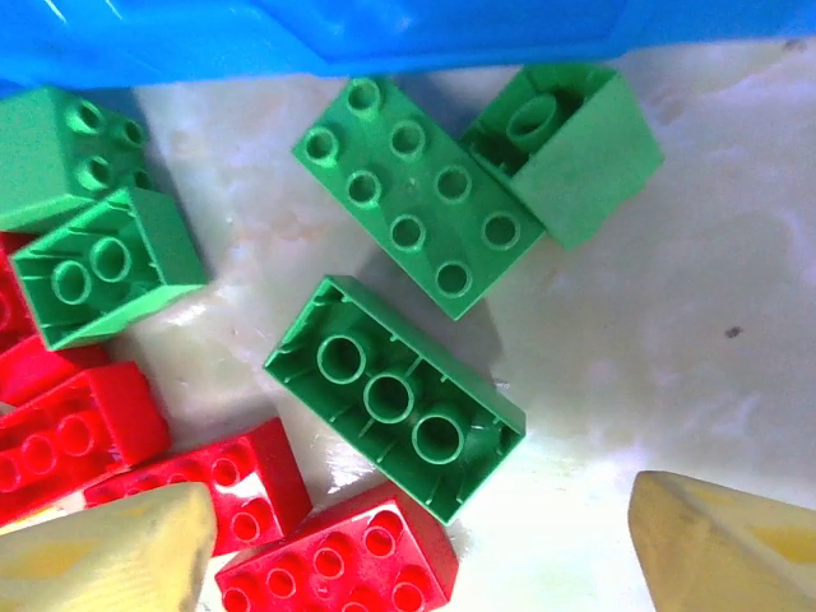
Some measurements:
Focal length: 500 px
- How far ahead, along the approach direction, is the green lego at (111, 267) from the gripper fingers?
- 7.0 centimeters
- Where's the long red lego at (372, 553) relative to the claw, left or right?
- left
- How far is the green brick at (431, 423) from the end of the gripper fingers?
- 3.9 centimeters
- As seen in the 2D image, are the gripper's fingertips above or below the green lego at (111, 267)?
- below
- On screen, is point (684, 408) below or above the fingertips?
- above
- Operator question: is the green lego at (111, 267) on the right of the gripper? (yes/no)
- no
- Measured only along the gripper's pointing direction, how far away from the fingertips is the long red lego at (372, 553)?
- 2.1 centimeters
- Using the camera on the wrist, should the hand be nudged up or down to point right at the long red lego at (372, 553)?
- down
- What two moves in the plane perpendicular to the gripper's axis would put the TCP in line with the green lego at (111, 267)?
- left 9.2 centimeters / up 2.1 centimeters
